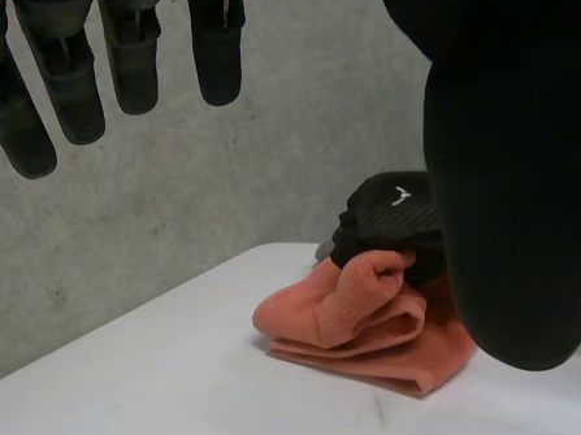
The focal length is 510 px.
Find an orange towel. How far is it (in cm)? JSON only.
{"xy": [354, 321], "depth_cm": 46.3}
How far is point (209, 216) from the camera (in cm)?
95.3
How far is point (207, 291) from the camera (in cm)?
83.3
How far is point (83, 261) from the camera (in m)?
0.783
